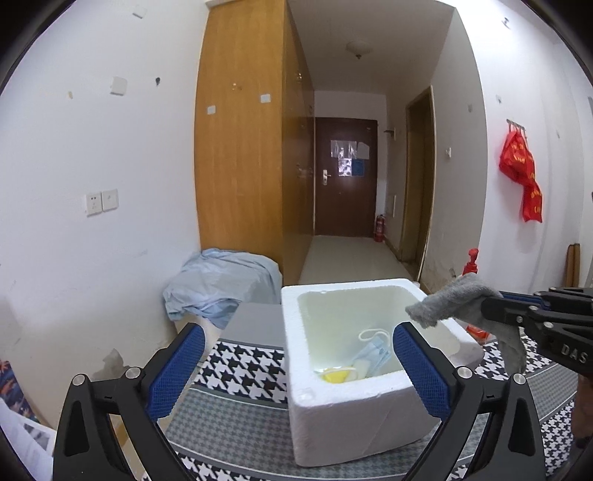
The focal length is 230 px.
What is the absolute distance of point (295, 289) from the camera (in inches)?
11.08

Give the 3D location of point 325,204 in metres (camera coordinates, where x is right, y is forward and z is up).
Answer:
(0.467, 3.760, 0.901)

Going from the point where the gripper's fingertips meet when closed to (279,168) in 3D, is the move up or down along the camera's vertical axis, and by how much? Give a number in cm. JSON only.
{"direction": "up", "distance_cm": 55.4}

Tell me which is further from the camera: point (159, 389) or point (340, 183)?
point (340, 183)

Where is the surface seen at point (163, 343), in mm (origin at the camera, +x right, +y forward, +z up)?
(-766, 1070, -491)

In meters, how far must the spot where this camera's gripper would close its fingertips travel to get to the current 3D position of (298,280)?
2.139

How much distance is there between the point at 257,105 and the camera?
1.132m

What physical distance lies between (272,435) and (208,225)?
4.647ft

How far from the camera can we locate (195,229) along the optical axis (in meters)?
1.424

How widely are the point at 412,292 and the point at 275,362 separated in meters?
0.251

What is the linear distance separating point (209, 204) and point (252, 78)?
0.869 metres

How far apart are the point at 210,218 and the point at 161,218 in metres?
0.400

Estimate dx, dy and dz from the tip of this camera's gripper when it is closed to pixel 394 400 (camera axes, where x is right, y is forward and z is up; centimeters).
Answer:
(7.2, 0.4, -7.2)

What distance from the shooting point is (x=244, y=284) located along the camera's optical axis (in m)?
1.140

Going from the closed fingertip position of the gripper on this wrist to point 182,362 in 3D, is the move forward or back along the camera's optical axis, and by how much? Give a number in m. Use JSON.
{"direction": "back", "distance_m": 0.046}

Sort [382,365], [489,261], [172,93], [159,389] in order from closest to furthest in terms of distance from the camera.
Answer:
1. [159,389]
2. [382,365]
3. [172,93]
4. [489,261]

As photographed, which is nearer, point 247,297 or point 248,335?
point 248,335

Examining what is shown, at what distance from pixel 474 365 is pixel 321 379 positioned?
142mm

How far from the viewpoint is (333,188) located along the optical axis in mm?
3659

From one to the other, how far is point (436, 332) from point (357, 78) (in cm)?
362.2

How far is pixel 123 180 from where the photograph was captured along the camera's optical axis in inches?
29.67

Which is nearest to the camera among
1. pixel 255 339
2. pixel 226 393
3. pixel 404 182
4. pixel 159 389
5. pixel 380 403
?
pixel 159 389

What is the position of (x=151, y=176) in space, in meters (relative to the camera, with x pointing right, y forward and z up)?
(-0.747, 0.934, 0.412)

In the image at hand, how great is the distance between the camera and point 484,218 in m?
1.052

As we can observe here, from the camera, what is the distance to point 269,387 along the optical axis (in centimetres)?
31.0

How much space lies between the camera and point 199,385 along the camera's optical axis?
300mm

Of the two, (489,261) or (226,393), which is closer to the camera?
(226,393)
